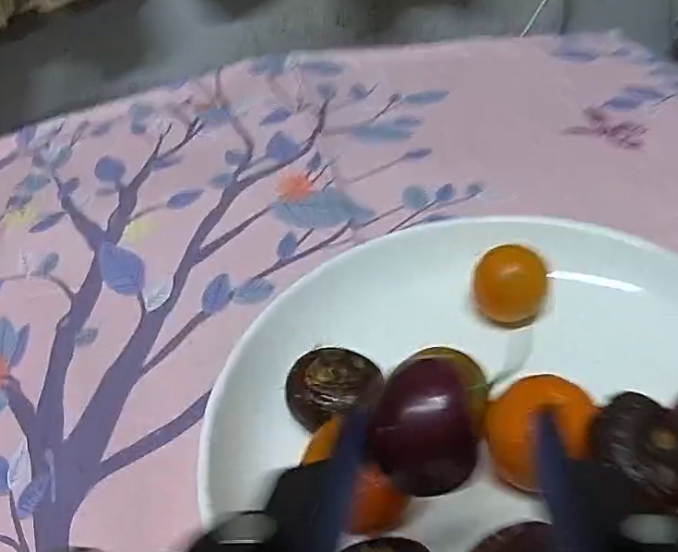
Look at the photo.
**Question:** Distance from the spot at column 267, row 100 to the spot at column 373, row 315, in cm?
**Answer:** 28.5 centimeters

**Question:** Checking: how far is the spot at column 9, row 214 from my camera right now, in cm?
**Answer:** 39.9 centimeters

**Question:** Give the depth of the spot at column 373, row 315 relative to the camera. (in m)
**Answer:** 0.273 meters

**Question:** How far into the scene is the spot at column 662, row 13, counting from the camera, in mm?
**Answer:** 1025 millimeters

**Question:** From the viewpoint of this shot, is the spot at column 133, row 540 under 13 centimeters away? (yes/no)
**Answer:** no

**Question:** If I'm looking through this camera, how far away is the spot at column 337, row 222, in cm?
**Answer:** 35.0 centimeters

